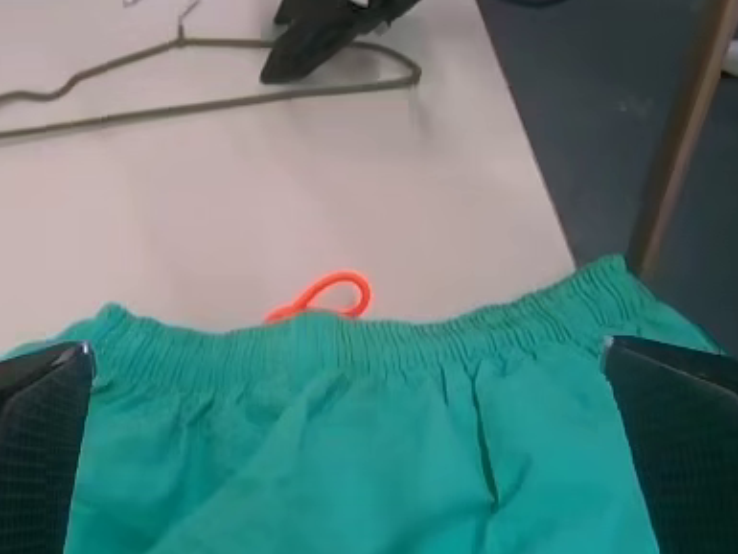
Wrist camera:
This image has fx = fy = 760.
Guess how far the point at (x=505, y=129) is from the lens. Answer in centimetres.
40.0 cm.

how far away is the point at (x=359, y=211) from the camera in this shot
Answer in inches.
14.4 in.

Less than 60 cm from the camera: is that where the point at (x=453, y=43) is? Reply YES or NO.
YES.

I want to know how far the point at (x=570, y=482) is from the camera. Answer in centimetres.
24.0 cm.

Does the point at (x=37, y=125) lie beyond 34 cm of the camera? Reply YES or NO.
YES.

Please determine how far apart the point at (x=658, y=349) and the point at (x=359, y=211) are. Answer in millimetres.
272 mm.

